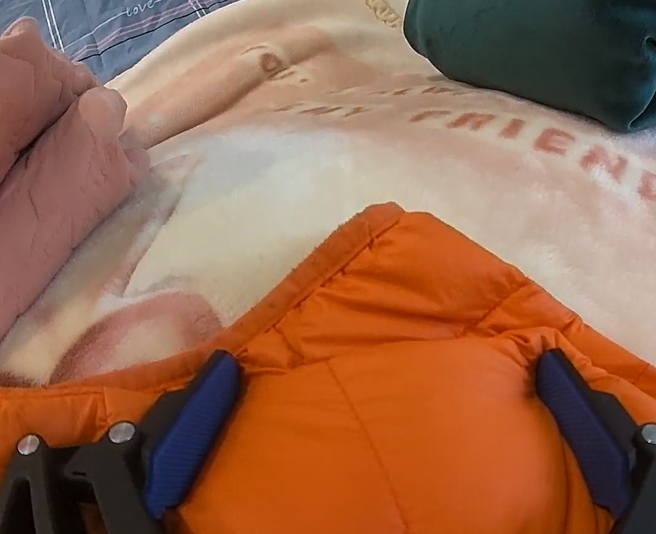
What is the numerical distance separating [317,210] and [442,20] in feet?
0.788

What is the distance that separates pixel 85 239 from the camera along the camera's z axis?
191 mm

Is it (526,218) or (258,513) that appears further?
(526,218)

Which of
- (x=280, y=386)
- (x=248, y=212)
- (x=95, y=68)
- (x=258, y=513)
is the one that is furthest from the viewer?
(x=95, y=68)

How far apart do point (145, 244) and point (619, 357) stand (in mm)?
215

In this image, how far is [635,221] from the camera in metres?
0.146

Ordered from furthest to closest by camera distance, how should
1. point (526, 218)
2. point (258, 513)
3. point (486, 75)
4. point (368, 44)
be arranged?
point (368, 44) → point (486, 75) → point (526, 218) → point (258, 513)

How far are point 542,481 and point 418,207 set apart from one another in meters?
0.130

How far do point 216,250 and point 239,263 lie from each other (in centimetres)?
1.6

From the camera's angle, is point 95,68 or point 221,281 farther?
point 95,68

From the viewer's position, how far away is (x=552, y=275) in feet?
0.464

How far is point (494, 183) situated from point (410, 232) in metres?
0.079

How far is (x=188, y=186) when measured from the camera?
21.1 cm

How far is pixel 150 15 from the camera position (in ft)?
1.975

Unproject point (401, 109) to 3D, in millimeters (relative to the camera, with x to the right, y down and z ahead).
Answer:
(52, -117, 259)

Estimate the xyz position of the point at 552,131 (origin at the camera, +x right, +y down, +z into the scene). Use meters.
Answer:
(0.137, -0.085, 0.193)

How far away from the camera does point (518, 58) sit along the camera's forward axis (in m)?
0.213

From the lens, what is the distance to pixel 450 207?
169 mm

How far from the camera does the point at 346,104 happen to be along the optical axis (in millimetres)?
303

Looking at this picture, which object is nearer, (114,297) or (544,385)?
(544,385)

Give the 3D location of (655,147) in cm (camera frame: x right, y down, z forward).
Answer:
(21.8, -8.0, 17.4)

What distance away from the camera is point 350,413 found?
0.332 ft

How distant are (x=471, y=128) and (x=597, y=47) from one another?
3.89 inches
